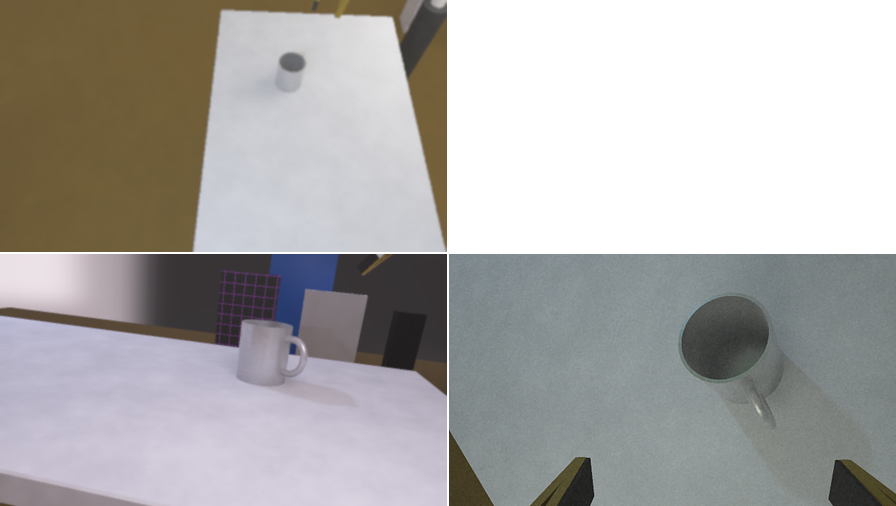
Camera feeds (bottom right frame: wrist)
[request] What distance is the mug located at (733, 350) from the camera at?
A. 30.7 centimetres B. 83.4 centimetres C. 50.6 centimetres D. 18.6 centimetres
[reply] A
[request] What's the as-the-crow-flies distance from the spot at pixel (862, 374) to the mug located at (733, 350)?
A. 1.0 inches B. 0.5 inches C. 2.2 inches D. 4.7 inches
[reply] D
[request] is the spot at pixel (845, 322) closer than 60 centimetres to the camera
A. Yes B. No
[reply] A
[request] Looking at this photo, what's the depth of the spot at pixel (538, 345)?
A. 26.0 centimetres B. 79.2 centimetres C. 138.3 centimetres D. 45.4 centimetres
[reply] D
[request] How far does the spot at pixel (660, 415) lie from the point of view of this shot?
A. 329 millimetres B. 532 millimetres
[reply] A
